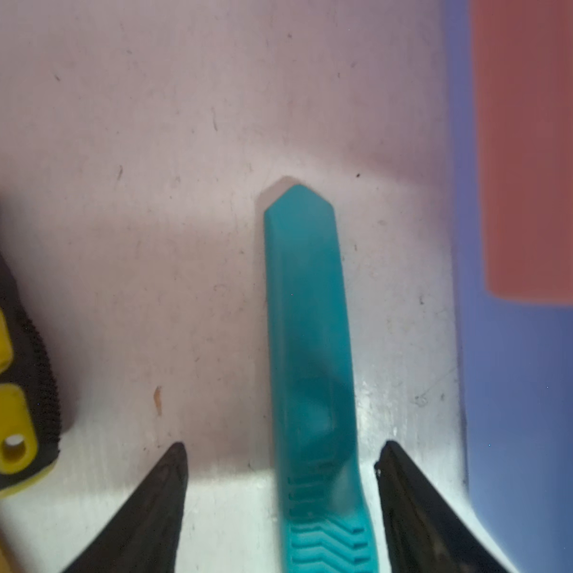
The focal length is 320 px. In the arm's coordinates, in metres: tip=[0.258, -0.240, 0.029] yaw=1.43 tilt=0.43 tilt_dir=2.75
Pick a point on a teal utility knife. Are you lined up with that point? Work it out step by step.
Teal utility knife: at (326, 528)
Where the gripper would land: (275, 451)
Error right in the image ≈ 0.016 m
Error up in the image ≈ -0.023 m
Image right, in the arm's axes = (cos(yaw), sin(yaw)) = (cos(1.43), sin(1.43)) = (0.140, 0.990)
Image up, in the arm's axes = (-sin(yaw), cos(yaw)) = (-0.990, 0.140)
Move = error right · image right + error up · image up = 0.016 · (0.140, 0.990) + (-0.023) · (-0.990, 0.140) = (0.025, 0.013) m
New position = tip + move = (0.258, -0.240) + (0.025, 0.013) = (0.283, -0.227) m
Distance to move = √(0.025² + 0.013²) = 0.028 m
Lined up (within 0.02 m)? 0.028 ≥ 0.02, so no
